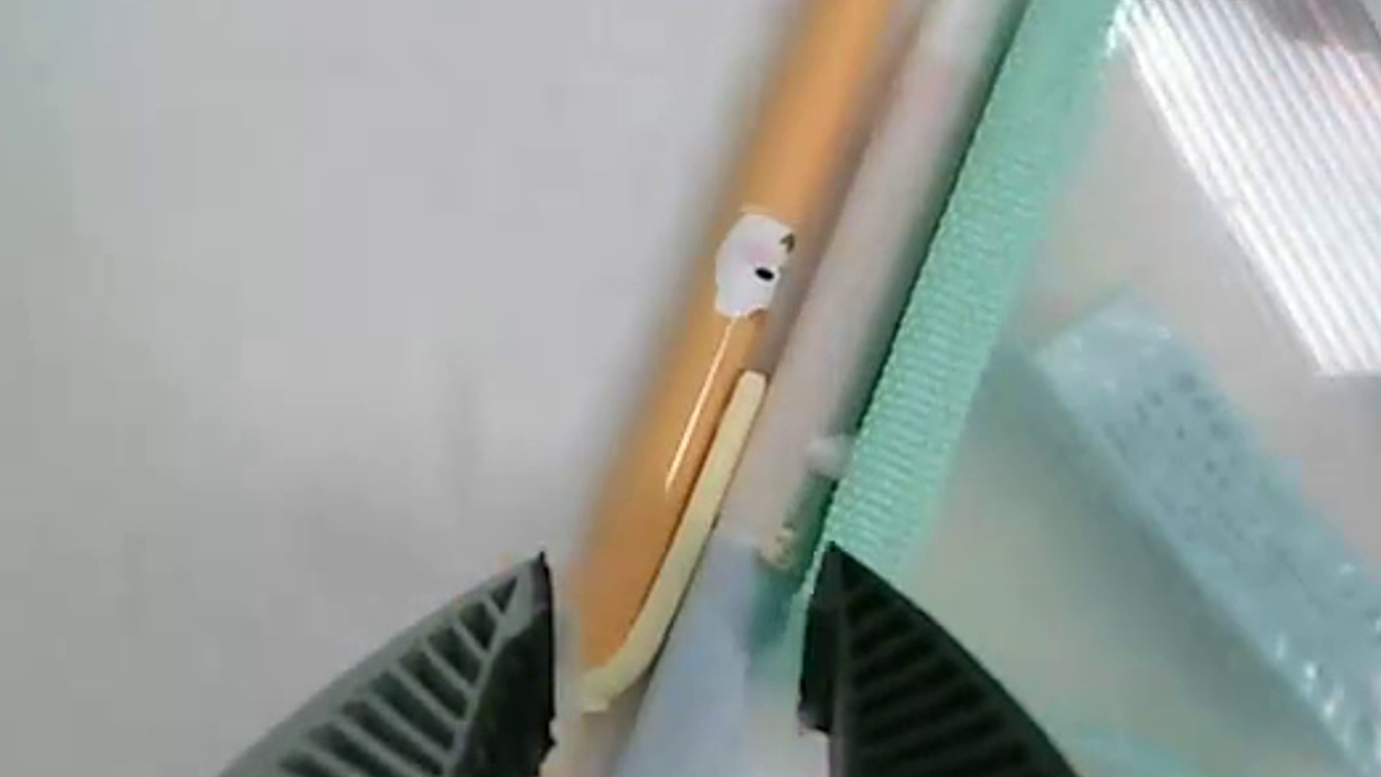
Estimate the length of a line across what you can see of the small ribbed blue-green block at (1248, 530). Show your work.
Physical size: about 1.8 cm
Opposite edges: (1189, 579), (1298, 490)
Apparent size = sqrt((1298 - 1189)^2 + (579 - 490)^2) = 141 px
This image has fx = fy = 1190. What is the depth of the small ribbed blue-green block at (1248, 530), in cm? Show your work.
Depth = focal length * physical size / apparent size = 1190 * 1.8 / 141 = 15.2 cm
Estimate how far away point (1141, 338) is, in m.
0.160
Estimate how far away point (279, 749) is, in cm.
9.8
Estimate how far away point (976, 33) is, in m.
0.169
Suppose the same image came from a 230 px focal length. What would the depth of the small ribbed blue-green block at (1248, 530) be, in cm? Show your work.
Depth = focal length * physical size / apparent size = 230 * 1.8 / 141 = 2.9 cm
